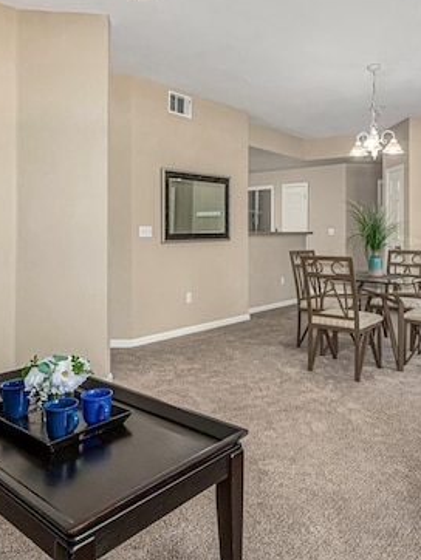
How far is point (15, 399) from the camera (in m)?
1.618
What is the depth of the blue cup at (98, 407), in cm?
158.5
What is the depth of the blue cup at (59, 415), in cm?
148.1
